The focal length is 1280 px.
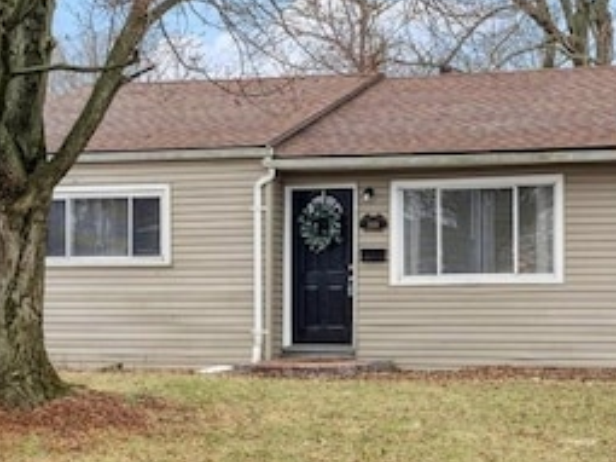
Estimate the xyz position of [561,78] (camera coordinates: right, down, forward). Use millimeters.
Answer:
(4046, -2428, 20304)

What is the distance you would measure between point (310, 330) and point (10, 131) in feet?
22.8

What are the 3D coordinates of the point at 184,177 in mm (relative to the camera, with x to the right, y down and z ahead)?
(-1777, -763, 18922)

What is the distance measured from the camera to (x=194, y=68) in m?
11.6

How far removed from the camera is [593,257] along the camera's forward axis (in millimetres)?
16981

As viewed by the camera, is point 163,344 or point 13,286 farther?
point 163,344

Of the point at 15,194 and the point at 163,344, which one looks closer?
the point at 15,194

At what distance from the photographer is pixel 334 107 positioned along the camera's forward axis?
20.2 meters

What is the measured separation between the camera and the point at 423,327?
1784 centimetres

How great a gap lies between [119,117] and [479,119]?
6087 millimetres

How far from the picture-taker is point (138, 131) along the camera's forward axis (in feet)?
65.6

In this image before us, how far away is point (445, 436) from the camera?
11.5 meters

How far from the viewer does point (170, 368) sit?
1860 cm

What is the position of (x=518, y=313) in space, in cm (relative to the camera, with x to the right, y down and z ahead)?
(289, 113, 1739)

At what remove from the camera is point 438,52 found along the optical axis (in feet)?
102

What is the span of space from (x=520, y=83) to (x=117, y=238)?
6.77 metres

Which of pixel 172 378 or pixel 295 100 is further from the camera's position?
pixel 295 100

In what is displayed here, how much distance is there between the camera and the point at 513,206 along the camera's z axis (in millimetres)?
17537

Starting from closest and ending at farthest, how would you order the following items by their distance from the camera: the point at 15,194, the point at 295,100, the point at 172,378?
1. the point at 15,194
2. the point at 172,378
3. the point at 295,100

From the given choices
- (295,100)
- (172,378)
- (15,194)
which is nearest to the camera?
(15,194)

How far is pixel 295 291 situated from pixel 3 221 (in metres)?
6.61

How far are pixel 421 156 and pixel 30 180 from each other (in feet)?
20.8

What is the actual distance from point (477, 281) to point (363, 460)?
7423 millimetres
